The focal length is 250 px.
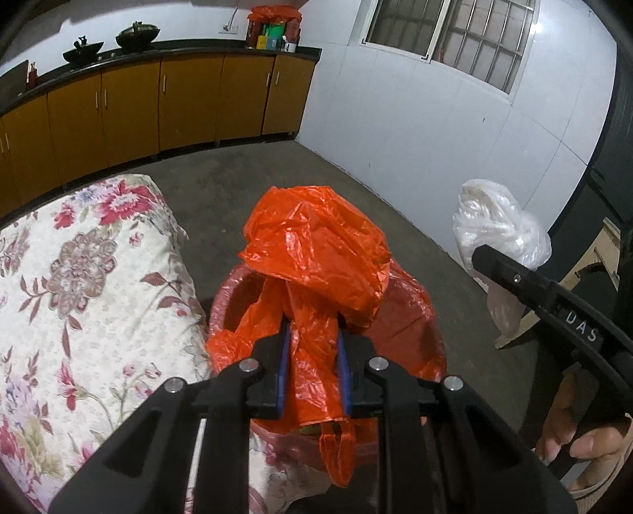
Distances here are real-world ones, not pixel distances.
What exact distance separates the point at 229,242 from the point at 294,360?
38.83 inches

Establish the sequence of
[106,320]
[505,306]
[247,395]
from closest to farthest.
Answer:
[247,395], [505,306], [106,320]

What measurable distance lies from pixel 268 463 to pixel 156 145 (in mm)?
1733

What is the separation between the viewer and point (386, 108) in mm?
1287

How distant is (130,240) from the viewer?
263mm

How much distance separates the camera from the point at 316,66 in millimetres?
1520

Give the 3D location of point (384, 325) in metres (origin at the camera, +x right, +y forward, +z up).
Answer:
(0.105, 0.364, -0.106)

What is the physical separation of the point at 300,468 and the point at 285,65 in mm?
2011

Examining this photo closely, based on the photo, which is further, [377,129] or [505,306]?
[377,129]

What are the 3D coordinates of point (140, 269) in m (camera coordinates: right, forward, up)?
(-0.209, 0.240, -0.015)

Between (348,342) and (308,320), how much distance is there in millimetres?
18

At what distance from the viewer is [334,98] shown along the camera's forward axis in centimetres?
153.6

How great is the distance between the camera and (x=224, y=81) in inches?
48.40

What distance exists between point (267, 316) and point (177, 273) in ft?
0.72

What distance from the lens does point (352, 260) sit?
102 millimetres

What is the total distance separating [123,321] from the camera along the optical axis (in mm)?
192

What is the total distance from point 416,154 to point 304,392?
1465 millimetres

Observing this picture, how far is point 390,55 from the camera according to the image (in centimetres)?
109.3

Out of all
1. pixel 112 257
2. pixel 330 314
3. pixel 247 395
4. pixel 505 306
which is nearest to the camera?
pixel 247 395

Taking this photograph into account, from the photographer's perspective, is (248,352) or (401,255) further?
(401,255)

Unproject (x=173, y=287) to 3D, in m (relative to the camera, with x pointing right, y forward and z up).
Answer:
(-0.161, 0.244, -0.034)

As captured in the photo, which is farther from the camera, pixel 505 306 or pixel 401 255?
pixel 401 255

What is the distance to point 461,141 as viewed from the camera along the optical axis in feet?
3.38
